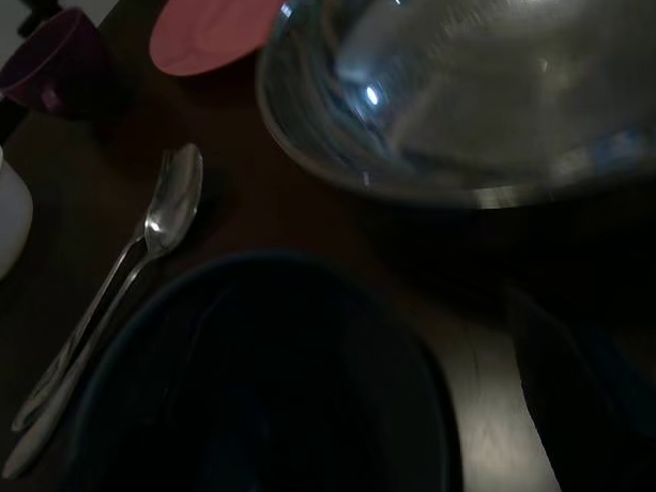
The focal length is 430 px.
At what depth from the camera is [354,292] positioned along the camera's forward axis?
14.5 centimetres

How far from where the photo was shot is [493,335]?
157 mm

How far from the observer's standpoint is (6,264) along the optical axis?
33.6 centimetres

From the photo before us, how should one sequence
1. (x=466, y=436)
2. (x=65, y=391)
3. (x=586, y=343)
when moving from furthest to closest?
(x=65, y=391), (x=466, y=436), (x=586, y=343)

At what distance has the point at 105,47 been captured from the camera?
374 millimetres

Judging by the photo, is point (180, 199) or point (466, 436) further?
point (180, 199)

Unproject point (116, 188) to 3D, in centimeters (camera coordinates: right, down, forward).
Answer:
(-15.6, -4.2, 31.8)

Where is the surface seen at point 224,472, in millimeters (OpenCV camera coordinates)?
(-32, 70, 136)

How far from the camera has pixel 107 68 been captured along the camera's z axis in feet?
1.232

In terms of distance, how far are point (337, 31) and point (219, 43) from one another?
18.5 centimetres

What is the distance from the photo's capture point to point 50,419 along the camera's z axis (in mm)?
222

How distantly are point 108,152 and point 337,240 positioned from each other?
0.791 feet

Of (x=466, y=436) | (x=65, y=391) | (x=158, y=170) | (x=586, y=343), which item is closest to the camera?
(x=586, y=343)

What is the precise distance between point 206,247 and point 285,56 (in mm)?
113

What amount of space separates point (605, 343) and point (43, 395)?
0.267m

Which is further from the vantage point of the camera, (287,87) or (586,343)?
(287,87)

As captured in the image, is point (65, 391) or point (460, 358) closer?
point (460, 358)

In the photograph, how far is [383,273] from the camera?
187 millimetres

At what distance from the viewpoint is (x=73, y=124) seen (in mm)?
403

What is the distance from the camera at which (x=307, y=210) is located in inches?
8.74

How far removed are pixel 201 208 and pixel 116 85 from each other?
0.208 metres

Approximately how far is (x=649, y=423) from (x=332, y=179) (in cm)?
9.3

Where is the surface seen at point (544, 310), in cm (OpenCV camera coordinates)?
(4.2, 1.3, 8.5)
